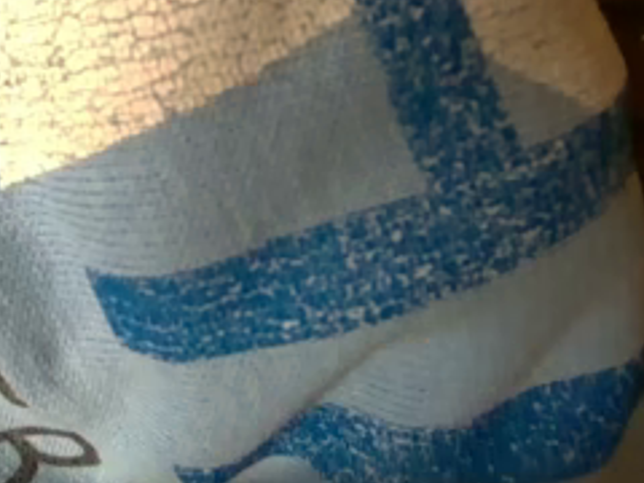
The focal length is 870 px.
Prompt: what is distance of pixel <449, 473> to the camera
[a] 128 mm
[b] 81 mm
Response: b

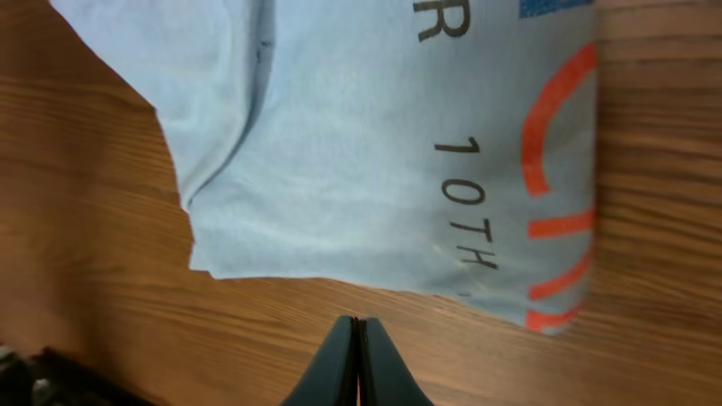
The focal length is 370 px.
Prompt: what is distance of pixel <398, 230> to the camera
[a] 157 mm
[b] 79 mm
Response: a

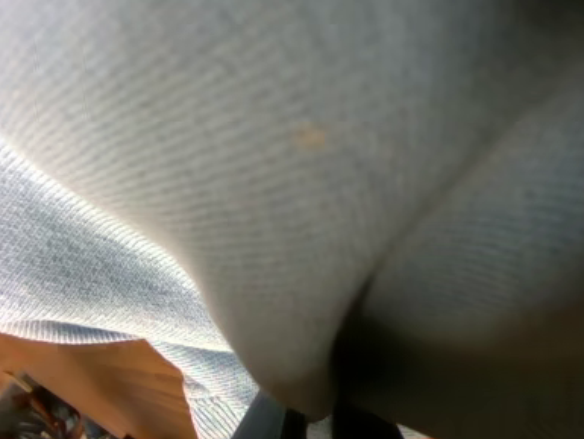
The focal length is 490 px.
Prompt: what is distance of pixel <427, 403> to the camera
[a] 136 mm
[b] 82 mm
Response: b

